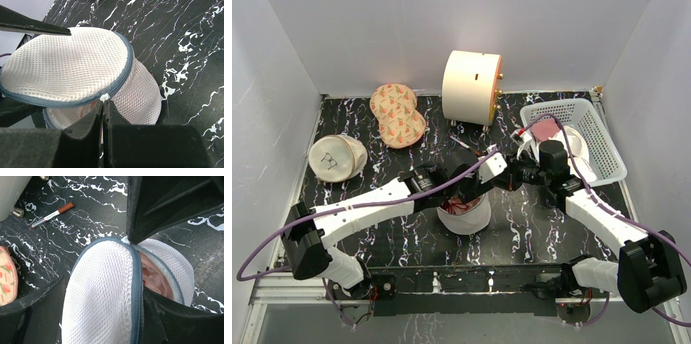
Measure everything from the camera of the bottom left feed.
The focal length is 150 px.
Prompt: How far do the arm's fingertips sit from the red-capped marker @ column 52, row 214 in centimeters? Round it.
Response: 29

